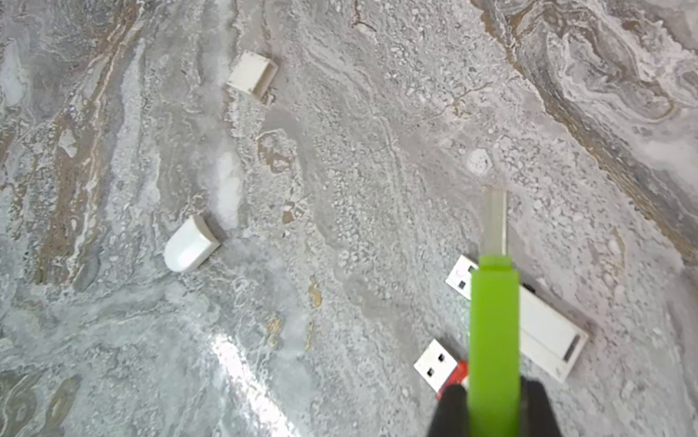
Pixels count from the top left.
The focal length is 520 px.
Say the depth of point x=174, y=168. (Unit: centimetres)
26.8 centimetres
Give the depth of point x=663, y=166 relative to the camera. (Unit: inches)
6.9 inches
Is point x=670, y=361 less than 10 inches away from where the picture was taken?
yes
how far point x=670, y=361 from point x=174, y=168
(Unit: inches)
8.8 inches
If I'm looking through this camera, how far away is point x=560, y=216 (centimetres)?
18.9 centimetres
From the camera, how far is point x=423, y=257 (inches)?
8.3 inches
